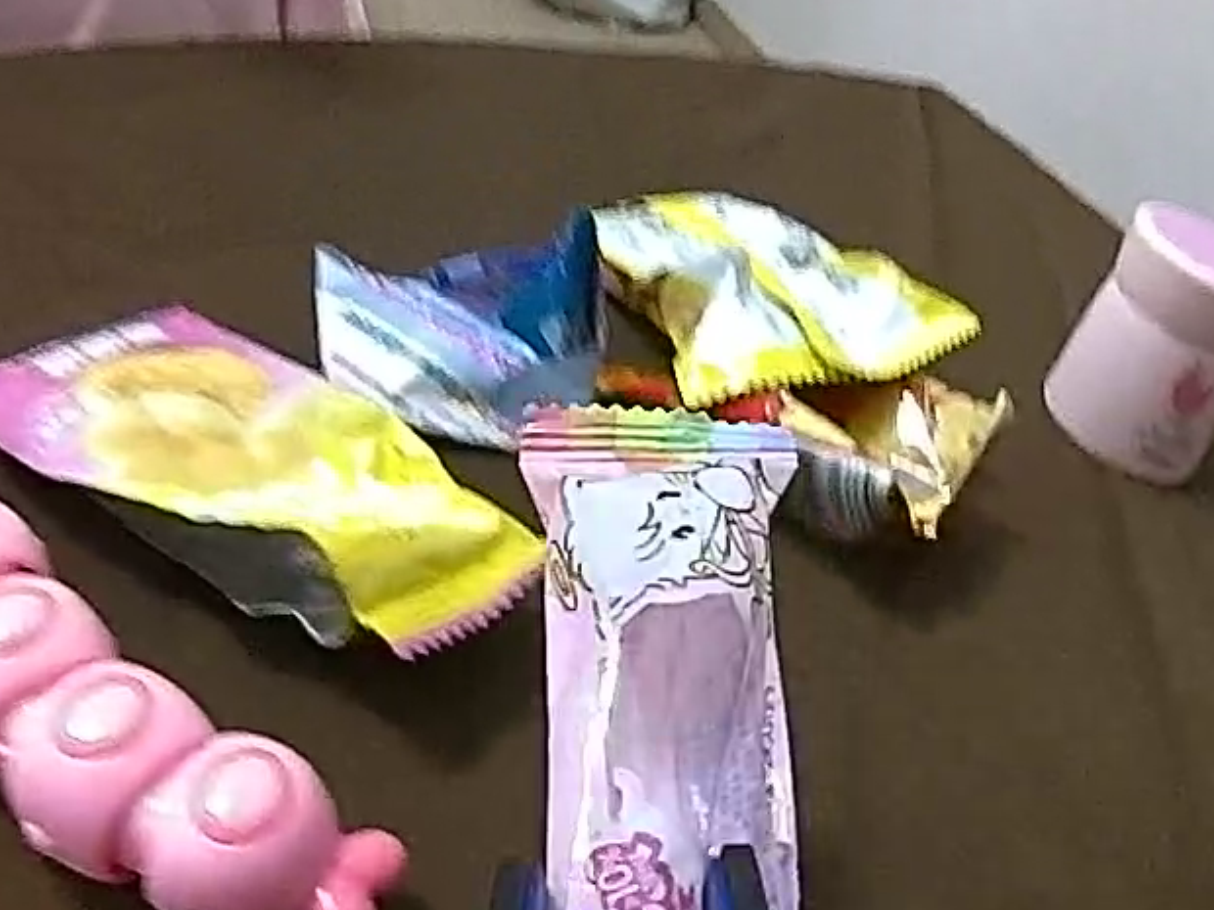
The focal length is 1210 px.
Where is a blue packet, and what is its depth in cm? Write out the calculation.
Location: (451, 327)
Endpoints: (322, 362), (601, 322)
Size in the image = sqrt((601 - 322)^2 + (362 - 322)^2) = 282 px
Actual size ≈ 6.2 cm
Distance from the camera = focal length * actual size / size in the image = 1210 * 6.2 / 282 = 26.6 cm
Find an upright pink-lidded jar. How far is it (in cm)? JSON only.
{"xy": [1166, 337], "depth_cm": 30.1}
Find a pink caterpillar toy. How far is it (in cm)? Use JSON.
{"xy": [59, 670], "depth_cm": 17.0}
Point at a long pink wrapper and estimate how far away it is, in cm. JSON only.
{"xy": [666, 728], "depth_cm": 12.4}
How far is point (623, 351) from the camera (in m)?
0.304
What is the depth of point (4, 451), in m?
0.215
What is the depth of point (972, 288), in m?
0.387
